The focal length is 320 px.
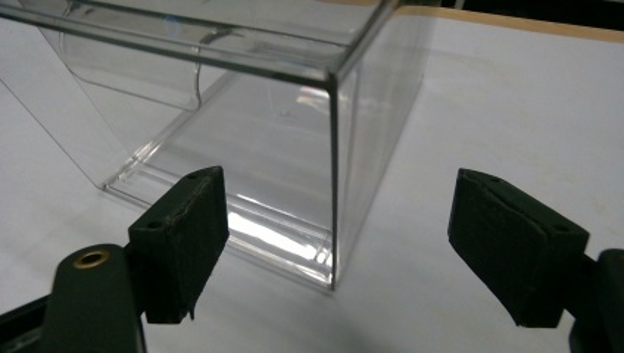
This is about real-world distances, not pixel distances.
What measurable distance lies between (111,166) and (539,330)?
9.39 inches

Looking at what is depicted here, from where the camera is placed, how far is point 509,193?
0.080 m

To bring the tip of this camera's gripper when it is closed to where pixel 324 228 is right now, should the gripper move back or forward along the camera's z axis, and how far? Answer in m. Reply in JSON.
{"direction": "forward", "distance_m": 0.058}

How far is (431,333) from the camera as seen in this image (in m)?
0.135

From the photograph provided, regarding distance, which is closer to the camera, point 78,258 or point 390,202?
point 78,258

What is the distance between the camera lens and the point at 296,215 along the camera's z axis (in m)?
0.176

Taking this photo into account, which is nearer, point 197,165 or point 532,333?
point 532,333

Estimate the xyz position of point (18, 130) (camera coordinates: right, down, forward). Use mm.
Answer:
(-215, -34, 234)

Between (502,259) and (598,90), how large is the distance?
9.71 inches

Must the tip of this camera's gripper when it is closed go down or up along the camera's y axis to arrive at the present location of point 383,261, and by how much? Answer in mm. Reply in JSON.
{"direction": "down", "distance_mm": 35}

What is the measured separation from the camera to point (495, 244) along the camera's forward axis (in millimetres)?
80

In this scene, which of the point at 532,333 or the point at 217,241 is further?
the point at 532,333

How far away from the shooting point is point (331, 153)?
0.264 feet

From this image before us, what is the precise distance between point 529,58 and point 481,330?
24.1cm

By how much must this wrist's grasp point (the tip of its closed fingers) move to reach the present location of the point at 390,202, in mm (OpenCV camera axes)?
(36, 8, 67)

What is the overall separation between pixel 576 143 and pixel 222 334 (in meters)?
0.236

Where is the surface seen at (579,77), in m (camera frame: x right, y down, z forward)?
(0.210, -0.078, 0.249)

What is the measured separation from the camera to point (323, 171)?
19.6cm

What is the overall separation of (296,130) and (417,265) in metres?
0.117

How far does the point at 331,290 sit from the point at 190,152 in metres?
0.129

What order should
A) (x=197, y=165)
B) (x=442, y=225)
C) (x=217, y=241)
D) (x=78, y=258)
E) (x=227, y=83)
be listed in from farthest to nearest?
1. (x=227, y=83)
2. (x=197, y=165)
3. (x=442, y=225)
4. (x=217, y=241)
5. (x=78, y=258)

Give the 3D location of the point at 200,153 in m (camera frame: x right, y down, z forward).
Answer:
(-0.073, -0.015, 0.210)

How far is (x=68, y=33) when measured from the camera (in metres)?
0.096

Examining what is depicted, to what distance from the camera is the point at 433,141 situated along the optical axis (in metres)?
0.209

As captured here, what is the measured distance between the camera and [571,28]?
0.300m

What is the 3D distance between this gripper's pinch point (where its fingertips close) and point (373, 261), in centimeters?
6.1

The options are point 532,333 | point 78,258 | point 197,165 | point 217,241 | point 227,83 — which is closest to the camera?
point 78,258
